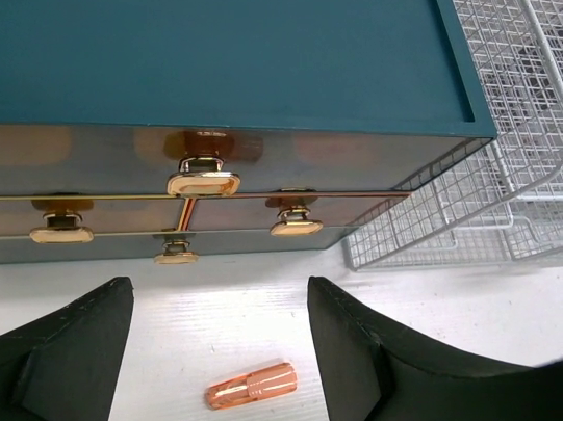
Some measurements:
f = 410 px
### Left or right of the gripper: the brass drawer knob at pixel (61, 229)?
left

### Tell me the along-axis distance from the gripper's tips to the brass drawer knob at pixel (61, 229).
8.8 centimetres

